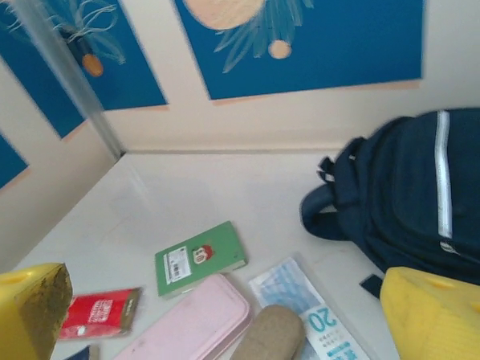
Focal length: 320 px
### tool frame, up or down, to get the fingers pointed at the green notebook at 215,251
For pointing at the green notebook at 215,251, the required vertical shift in the tool frame is down.

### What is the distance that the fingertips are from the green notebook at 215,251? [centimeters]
Measured from the fingertips, the green notebook at 215,251 is 43 cm away.

